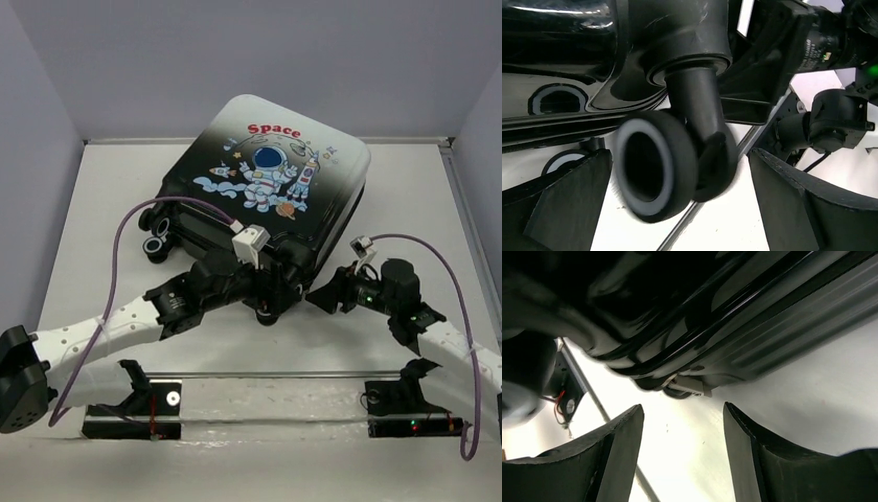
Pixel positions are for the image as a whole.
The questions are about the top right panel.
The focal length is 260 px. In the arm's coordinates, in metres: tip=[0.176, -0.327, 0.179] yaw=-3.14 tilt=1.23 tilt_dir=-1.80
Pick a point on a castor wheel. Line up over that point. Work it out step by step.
Castor wheel: pixel (657, 172)
Going straight down, the gripper lands at: (677, 147)
Offset right in the image ≈ -0.022 m
Offset up in the image ≈ -0.016 m
Image right, in the arm's axes = (cos(yaw), sin(yaw)) = (cos(-3.14), sin(-3.14)) = (-1.000, -0.002)
Image up, in the arm's axes = (-sin(yaw), cos(yaw)) = (0.002, -1.000)
Move = offset right · image right + offset up · image up = -0.022 · (-1.000, -0.002) + (-0.016) · (0.002, -1.000) = (0.022, 0.016) m
Goal = tip + move = (0.176, -0.327) + (0.022, 0.016) = (0.198, -0.311) m
Length of the move = √(0.022² + 0.016²) = 0.027 m
Lined up to begin with (within 0.02 m)? 0.027 ≥ 0.02, so no
